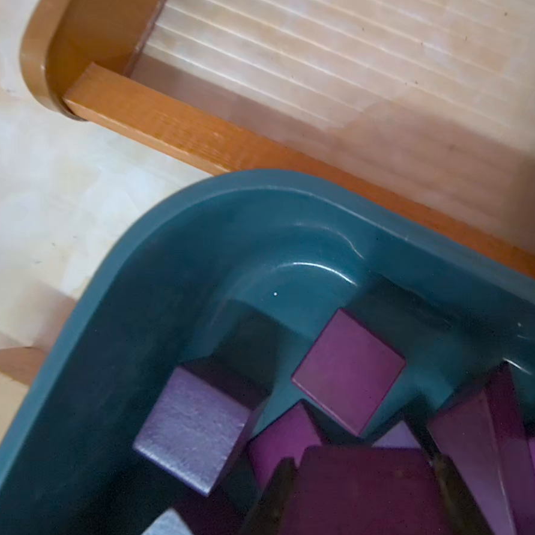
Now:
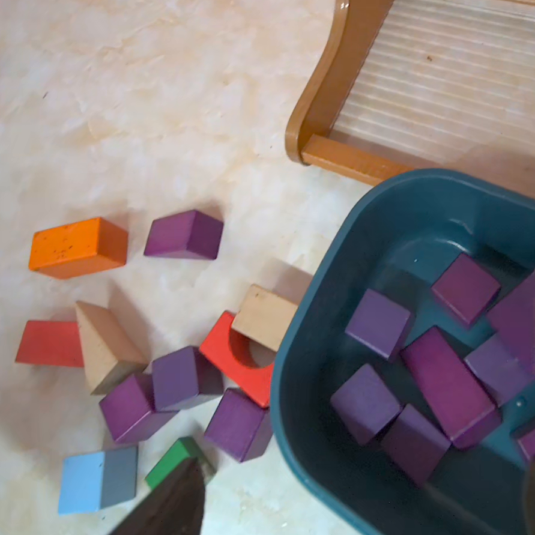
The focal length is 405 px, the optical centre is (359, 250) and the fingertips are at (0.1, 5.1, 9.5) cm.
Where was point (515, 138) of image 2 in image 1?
[436, 94]
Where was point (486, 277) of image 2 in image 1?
[381, 354]
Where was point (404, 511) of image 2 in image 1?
out of view
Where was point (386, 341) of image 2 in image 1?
[206, 464]
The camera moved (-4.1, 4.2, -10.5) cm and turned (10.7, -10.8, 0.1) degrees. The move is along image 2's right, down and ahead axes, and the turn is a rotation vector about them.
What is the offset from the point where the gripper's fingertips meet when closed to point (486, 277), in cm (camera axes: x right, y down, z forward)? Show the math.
Match in image 1: (381, 354)
Lens distortion: small
With the camera's turn undone = (381, 354) rotated by (-10.7, 10.8, -0.1) degrees = (464, 444)
Disparity in y = 444 - 277 = 167 px
Pixels from centre = 444 - 250 = 194 px
Depth = (focal length * move down - pixels from centre * move ahead) / disparity = (405 * 4.2 - 194 * (-10.5)) / 167 = (1701 - (-2037)) / 167 = 3738 / 167 = 22.4 cm
Right of the camera = (x - centre x) * depth / focal length = (486 - 359) * 22.4 / 405 = 7.0 cm
Down from the camera = (y - centre y) * depth / focal length = (277 - 250) * 22.4 / 405 = 1.5 cm
Offset = (right, down, depth) - fingertips = (7.0, 1.5, 22.4) - (0.1, 5.1, 9.5) = (6.9, -3.6, 12.9) cm
Between the fingers? no
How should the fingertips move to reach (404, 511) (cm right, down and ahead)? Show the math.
Match in image 1: out of view, so can't triangulate
Estimated depth: about 20.0 cm
Right of the camera: about 2.2 cm
Down from the camera: about 12.1 cm
Offset = (right, down, depth) - fingertips = (2.2, 12.1, 20.0) - (0.1, 5.1, 9.5) = (2.1, 7.0, 10.5) cm
Between the fingers? no
